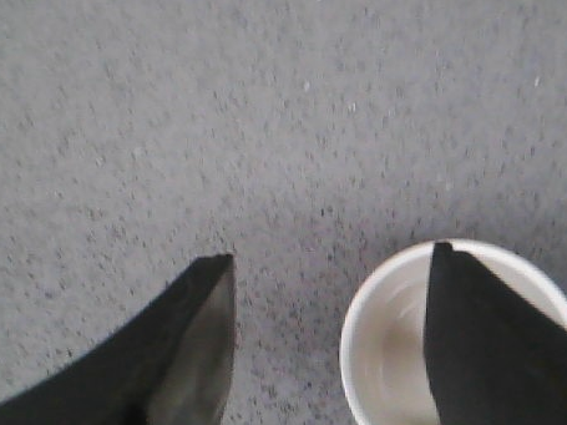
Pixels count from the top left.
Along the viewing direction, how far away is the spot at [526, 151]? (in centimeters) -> About 35 centimeters from the camera.
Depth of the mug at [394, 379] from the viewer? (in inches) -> I'd say 13 inches.
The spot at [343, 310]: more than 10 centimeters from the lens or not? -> yes
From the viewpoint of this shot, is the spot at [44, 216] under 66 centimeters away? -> yes
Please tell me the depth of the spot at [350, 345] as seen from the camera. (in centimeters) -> I'd estimate 26 centimeters.
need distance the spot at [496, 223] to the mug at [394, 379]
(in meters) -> They're about 0.10 meters apart.
